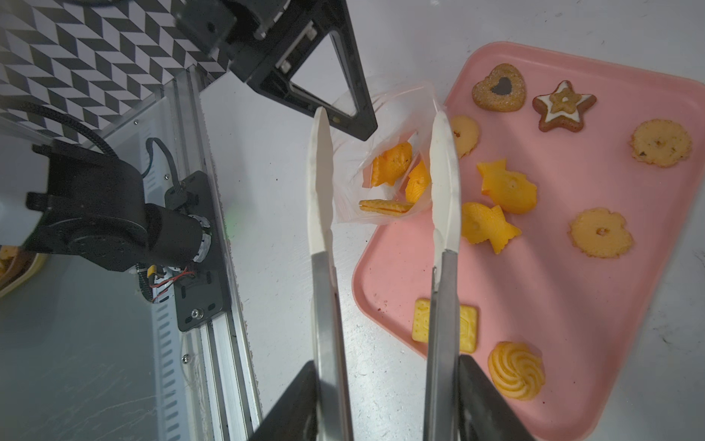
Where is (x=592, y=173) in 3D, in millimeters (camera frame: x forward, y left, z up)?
(214, -217, 40)

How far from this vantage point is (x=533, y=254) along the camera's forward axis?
0.211 metres

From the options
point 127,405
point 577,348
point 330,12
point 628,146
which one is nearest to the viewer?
point 330,12

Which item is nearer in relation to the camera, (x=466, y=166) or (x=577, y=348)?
(x=577, y=348)

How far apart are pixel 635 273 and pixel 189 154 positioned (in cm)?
54.0

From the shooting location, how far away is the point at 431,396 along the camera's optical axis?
0.074m

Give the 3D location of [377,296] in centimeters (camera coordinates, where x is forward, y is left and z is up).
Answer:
(24.9, -2.7, -7.1)

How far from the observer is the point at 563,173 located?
22.2 cm

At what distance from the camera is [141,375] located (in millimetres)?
319

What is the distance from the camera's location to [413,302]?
0.772 ft

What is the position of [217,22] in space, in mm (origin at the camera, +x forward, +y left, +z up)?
(114, 56, 77)

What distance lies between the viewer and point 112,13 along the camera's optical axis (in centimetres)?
38.7

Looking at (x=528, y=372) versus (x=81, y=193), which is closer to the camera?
(x=528, y=372)

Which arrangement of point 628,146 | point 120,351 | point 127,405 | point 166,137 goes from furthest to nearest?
point 166,137 > point 120,351 > point 127,405 > point 628,146

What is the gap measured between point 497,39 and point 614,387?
1.110 feet

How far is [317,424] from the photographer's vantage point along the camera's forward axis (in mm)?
78

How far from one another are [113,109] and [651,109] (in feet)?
2.452

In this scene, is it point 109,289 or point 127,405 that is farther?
point 109,289

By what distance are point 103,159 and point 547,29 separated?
0.472 meters

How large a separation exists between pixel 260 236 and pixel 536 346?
30.2cm

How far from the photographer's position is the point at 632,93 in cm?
22.4

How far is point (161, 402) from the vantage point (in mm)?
300

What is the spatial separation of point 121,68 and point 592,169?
65.1cm
